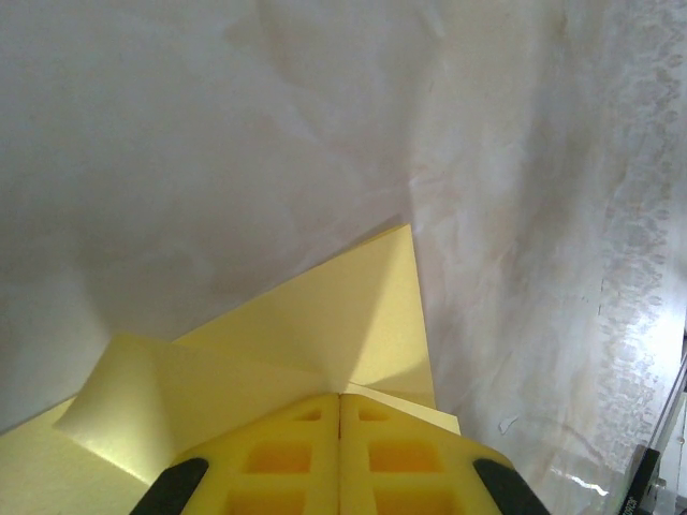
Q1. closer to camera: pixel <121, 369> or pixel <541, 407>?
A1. Pixel <121, 369>.

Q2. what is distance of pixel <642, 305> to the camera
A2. Approx. 315 mm.

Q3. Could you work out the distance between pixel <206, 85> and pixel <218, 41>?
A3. Approx. 8 mm.

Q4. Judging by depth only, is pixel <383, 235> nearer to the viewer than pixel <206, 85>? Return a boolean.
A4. False

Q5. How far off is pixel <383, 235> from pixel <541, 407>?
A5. Approx. 142 mm.

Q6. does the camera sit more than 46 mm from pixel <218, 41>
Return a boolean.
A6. True

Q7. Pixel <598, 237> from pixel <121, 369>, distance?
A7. Approx. 232 mm.

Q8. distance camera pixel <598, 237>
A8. Approx. 219 mm.

